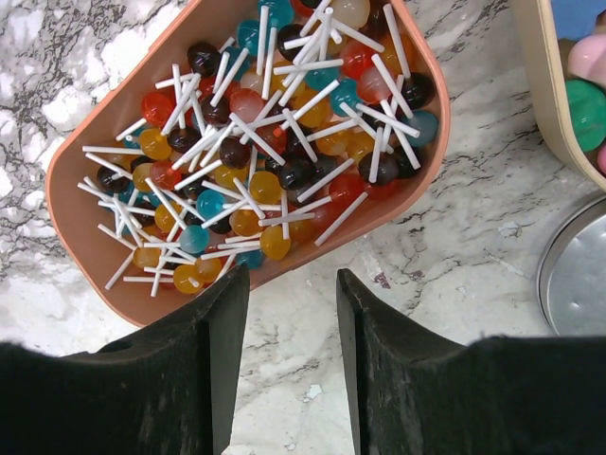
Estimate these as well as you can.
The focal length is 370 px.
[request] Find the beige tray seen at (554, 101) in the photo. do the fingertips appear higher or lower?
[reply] lower
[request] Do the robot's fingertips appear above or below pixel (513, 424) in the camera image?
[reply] above
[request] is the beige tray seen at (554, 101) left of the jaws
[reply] no
